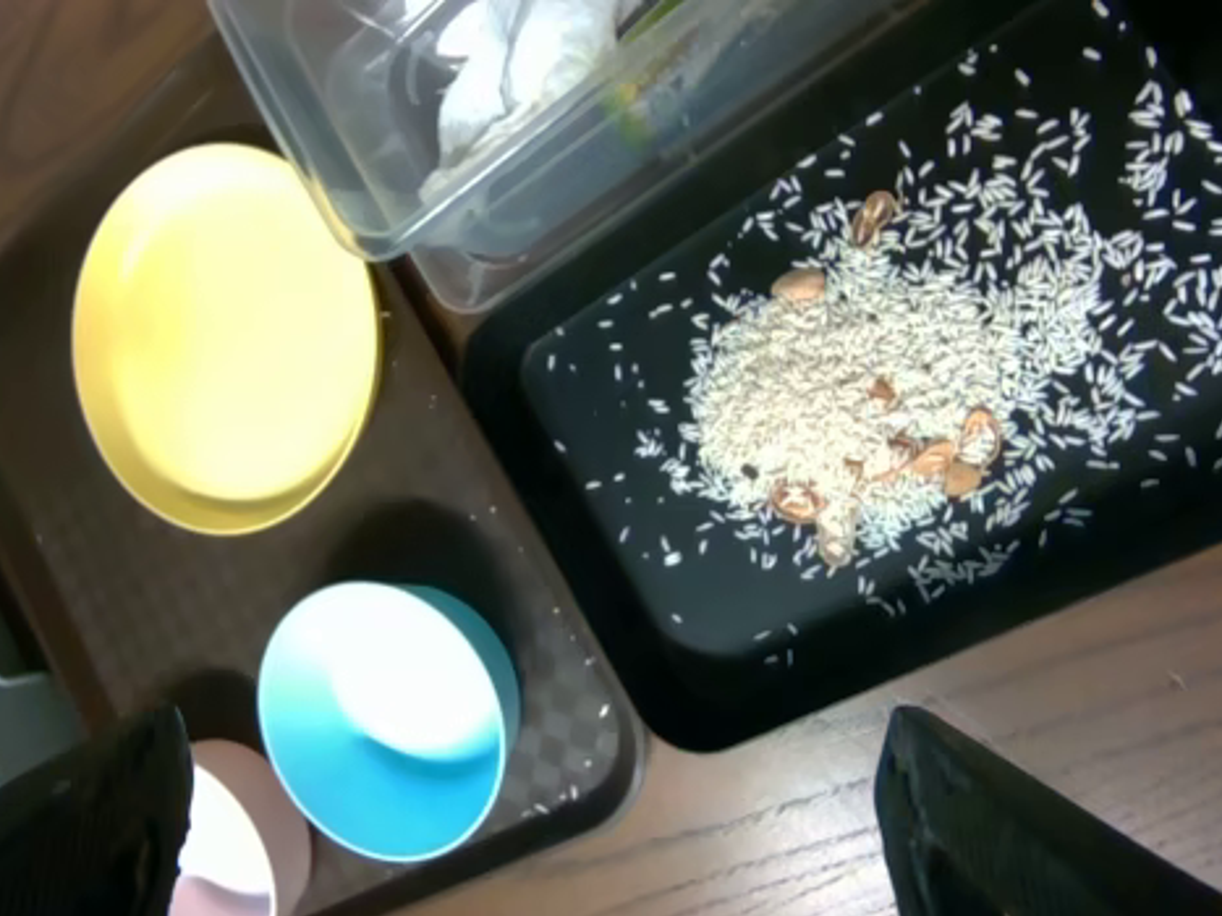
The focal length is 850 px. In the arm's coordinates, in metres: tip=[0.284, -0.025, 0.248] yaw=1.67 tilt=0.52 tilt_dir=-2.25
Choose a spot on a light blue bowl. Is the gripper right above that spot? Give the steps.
Light blue bowl: at (388, 689)
Going straight down, the gripper lands at: (776, 516)
Error right in the image ~ -0.176 m
Error up in the image ~ -0.092 m
Image right, in the arm's axes = (cos(yaw), sin(yaw)) = (cos(1.67), sin(1.67)) = (-0.099, 0.995)
Image up, in the arm's axes = (-sin(yaw), cos(yaw)) = (-0.995, -0.099)
Move = error right * image right + error up * image up = -0.176 * (-0.099, 0.995) + (-0.092) * (-0.995, -0.099) = (0.109, -0.166) m
Goal = tip + move = (0.284, -0.025) + (0.109, -0.166) = (0.393, -0.191) m
Length of the move = sqrt(0.109**2 + (-0.166)**2) = 0.199 m
Lined up (within 0.02 m)? 0.199 >= 0.02, so no
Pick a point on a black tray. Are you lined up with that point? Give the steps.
Black tray: at (720, 684)
Going straight down, the gripper lands at: (776, 516)
Error right in the image ~ -0.021 m
Error up in the image ~ -0.071 m
Image right, in the arm's axes = (cos(yaw), sin(yaw)) = (cos(1.67), sin(1.67)) = (-0.099, 0.995)
Image up, in the arm's axes = (-sin(yaw), cos(yaw)) = (-0.995, -0.099)
Move = error right * image right + error up * image up = -0.021 * (-0.099, 0.995) + (-0.071) * (-0.995, -0.099) = (0.073, -0.014) m
Goal = tip + move = (0.284, -0.025) + (0.073, -0.014) = (0.357, -0.039) m
Length of the move = sqrt(0.073**2 + (-0.014)**2) = 0.074 m
Lined up (within 0.02 m)? 0.074 >= 0.02, so no
